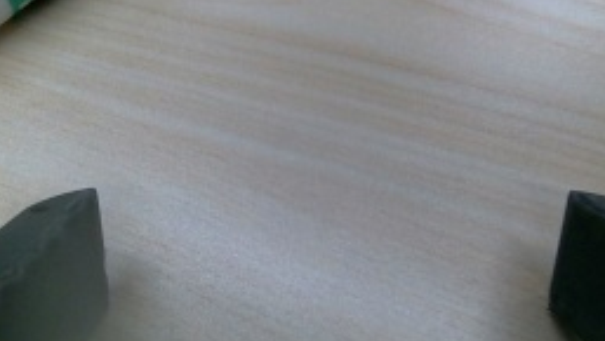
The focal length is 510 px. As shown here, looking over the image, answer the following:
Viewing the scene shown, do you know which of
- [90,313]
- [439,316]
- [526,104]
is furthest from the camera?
[526,104]

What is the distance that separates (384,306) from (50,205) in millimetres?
64

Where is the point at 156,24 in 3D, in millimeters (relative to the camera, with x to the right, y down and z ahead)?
(-39, -39, 136)

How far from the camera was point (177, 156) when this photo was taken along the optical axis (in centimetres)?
11.7

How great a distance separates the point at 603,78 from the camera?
133mm

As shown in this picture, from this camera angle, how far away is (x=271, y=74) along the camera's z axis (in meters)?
0.130

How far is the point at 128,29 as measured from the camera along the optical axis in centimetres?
13.5

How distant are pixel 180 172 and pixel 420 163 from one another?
55mm

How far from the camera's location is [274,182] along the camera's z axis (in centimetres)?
11.5

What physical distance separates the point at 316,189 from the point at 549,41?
77mm

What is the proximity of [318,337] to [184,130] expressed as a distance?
0.057 metres

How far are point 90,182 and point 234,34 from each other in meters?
0.054

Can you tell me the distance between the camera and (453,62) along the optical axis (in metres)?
0.134

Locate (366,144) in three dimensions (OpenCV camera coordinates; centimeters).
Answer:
(1.5, -0.6, 12.1)

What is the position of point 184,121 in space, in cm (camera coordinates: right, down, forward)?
(-2.8, -1.2, 12.2)

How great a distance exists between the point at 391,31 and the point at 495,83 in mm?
30

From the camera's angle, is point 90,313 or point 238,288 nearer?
point 90,313

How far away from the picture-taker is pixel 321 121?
123 mm

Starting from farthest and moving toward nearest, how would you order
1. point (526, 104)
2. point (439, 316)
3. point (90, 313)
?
point (526, 104) → point (439, 316) → point (90, 313)

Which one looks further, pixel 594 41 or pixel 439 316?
pixel 594 41

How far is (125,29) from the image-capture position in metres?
0.135

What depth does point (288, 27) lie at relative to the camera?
5.42 inches
